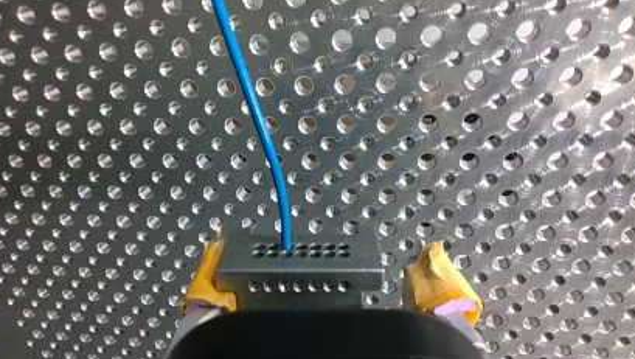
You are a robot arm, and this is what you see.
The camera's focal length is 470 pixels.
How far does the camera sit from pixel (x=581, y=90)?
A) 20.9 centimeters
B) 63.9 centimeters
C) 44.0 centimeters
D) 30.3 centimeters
A) 20.9 centimeters
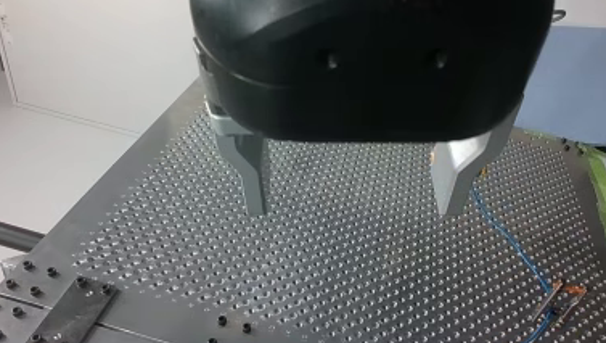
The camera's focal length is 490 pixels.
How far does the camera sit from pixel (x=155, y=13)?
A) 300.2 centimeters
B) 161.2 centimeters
B) 161.2 centimeters
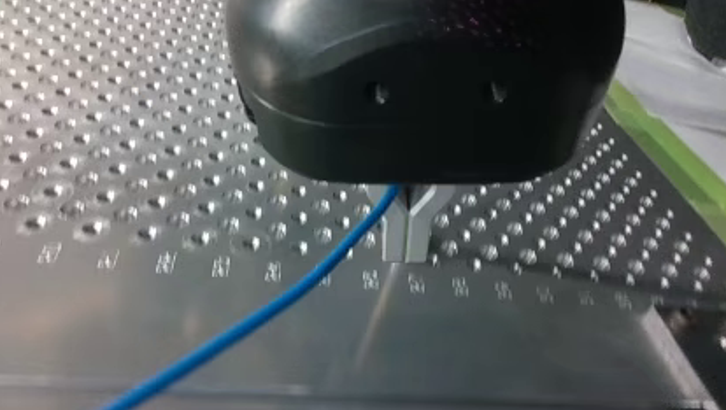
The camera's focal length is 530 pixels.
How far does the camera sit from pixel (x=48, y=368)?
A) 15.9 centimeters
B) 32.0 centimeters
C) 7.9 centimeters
A) 15.9 centimeters
